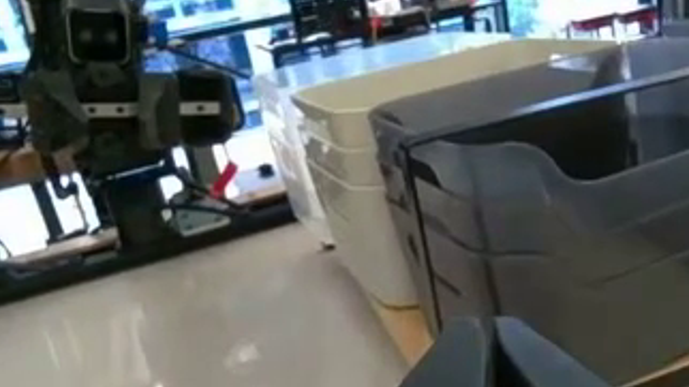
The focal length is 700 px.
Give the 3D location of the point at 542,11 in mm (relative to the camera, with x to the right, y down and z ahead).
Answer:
(1177, -1075, 4112)

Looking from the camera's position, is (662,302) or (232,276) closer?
(662,302)

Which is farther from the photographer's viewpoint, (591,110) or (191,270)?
(191,270)

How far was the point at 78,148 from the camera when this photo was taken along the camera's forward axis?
55.9 cm

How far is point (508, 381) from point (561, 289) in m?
0.185

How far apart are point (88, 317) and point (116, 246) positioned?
0.141 meters

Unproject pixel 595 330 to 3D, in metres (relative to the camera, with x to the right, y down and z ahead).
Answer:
(0.101, 0.055, 0.269)

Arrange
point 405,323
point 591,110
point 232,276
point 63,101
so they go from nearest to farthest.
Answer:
point 591,110, point 405,323, point 63,101, point 232,276

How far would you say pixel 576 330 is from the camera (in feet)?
0.880

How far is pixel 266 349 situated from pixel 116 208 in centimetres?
31.4

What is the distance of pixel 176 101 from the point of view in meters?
0.580

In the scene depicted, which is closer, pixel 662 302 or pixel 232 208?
pixel 662 302

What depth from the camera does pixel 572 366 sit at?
85mm

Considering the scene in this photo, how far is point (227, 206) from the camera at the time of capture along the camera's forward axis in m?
0.810

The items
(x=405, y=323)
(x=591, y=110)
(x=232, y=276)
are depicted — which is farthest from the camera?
(x=232, y=276)

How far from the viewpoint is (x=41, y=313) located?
27.43 inches

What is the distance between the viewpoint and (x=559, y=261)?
25.8 cm

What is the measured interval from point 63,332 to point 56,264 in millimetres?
138

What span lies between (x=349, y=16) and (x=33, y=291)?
10.673ft

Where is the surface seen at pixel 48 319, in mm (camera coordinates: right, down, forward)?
(-271, 118, 681)

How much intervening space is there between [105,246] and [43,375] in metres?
0.247

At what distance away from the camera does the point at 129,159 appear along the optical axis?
58.2 centimetres

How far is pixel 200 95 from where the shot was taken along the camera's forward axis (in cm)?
58.8
